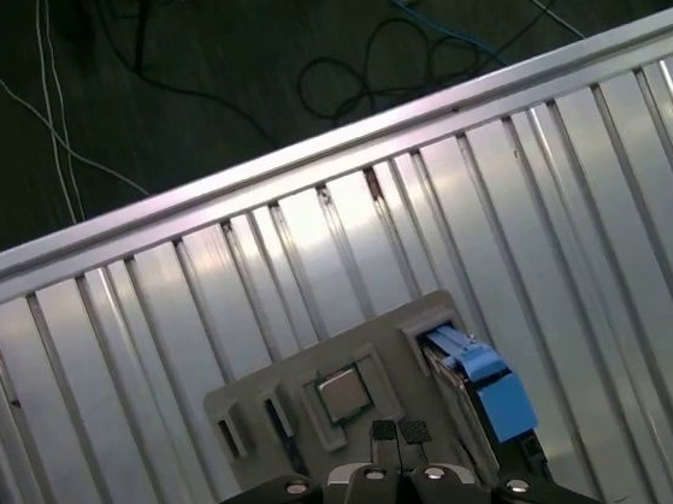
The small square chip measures 3.2 centimeters across.
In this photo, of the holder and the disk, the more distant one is the holder.
